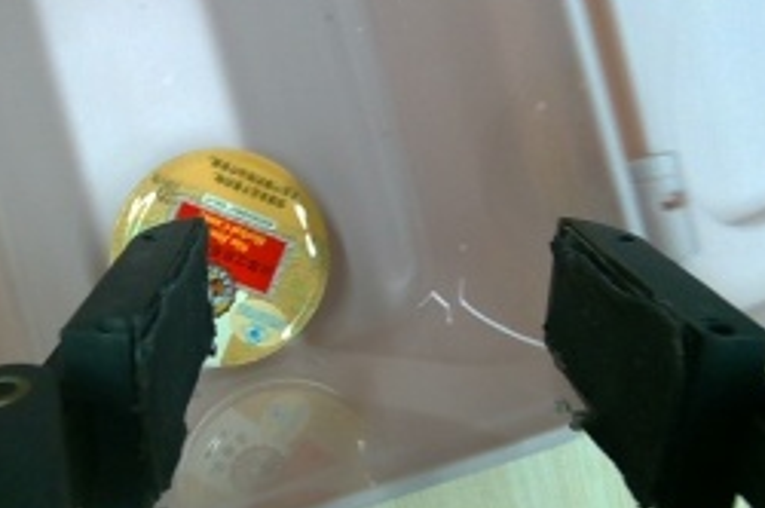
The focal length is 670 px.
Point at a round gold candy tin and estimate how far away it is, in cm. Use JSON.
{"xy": [224, 185], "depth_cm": 21.1}
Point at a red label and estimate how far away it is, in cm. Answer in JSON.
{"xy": [246, 249], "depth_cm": 21.1}
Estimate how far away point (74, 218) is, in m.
0.23
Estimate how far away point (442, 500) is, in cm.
24.7
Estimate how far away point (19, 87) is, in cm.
22.7
